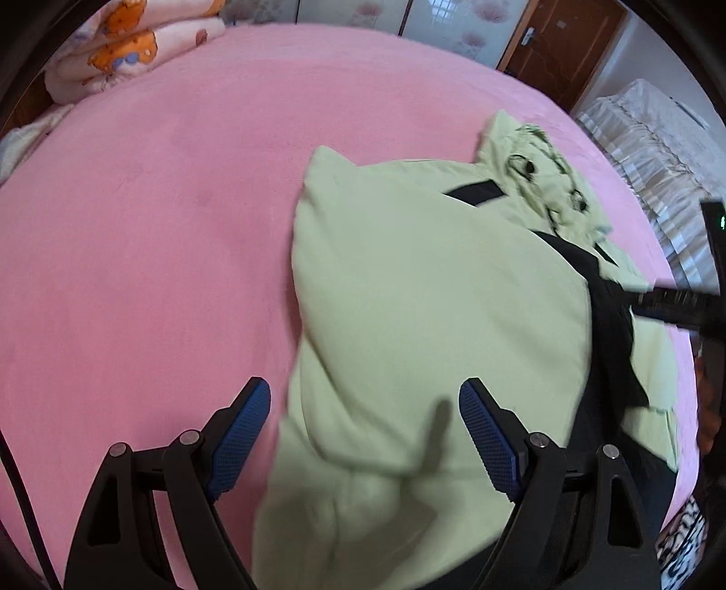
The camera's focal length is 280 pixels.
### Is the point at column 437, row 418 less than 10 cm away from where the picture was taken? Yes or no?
No.

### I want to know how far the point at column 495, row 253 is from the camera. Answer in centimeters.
Approximately 20.7 cm.

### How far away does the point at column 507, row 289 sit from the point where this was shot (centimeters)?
The point at column 507, row 289 sits about 19.5 cm away.

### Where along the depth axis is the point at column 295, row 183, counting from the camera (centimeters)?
It's about 22.2 cm away.

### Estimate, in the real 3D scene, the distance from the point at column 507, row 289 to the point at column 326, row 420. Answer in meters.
roughly 0.162 m

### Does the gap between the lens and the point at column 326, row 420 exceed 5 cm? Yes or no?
Yes.

